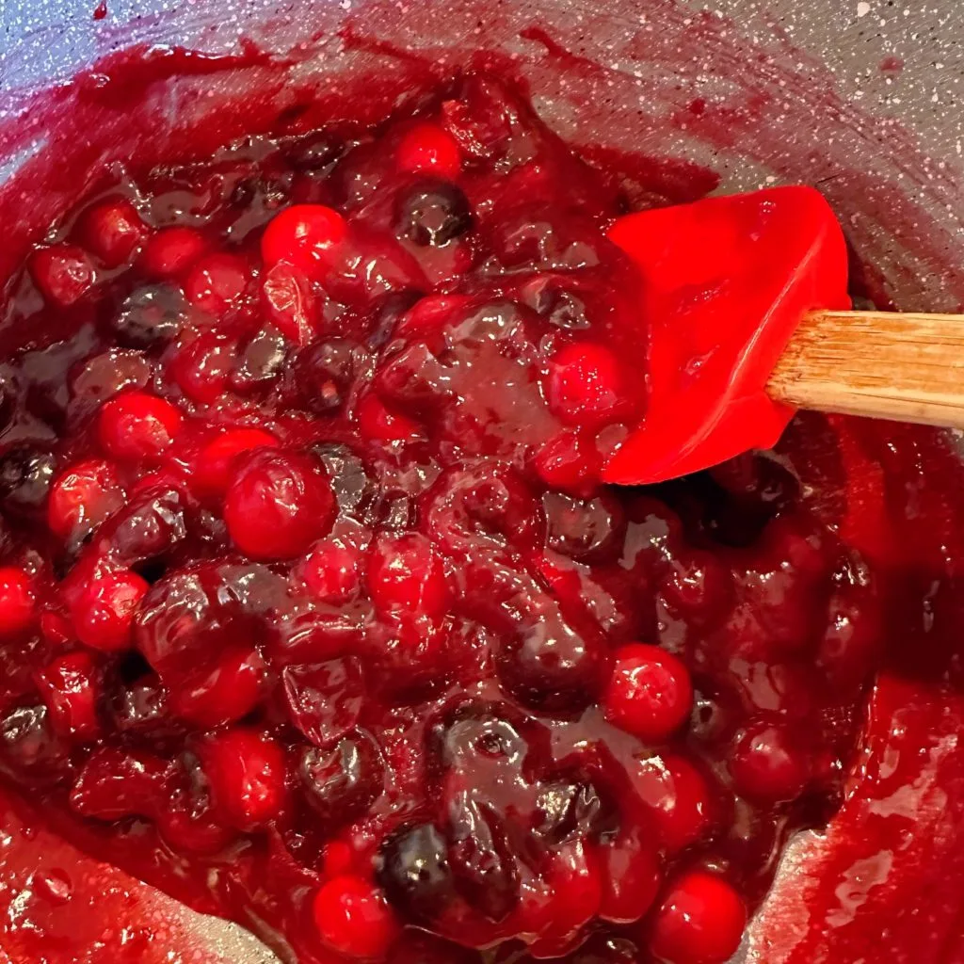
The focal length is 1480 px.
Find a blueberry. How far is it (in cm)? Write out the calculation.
Location: (433, 213)
Endpoints: (395, 216), (471, 209)
Size in the image = √((471 - 395)² + (216 - 209)²) = 76 px
Physical size ≈ 1.2 cm
Distance from the camera = focal length × physical size / size in the image = 1480 × 1.2 / 76 = 23.4 cm
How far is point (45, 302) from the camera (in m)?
0.243
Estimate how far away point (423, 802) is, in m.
0.215
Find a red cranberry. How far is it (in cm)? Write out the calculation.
Location: (278, 505)
Endpoints: (239, 548), (315, 462)
Size in the image = √((315 - 239)² + (548 - 462)²) = 115 px
Physical size ≈ 1.6 cm
Distance from the camera = focal length × physical size / size in the image = 1480 × 1.6 / 115 = 20.6 cm
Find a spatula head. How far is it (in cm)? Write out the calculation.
Location: (722, 320)
Endpoints: (661, 479), (779, 187)
Size in the image = √((779 - 661)² + (479 - 187)²) = 315 px
Physical size ≈ 4.6 cm
Distance from the camera = focal length × physical size / size in the image = 1480 × 4.6 / 315 = 21.6 cm
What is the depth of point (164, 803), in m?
0.224
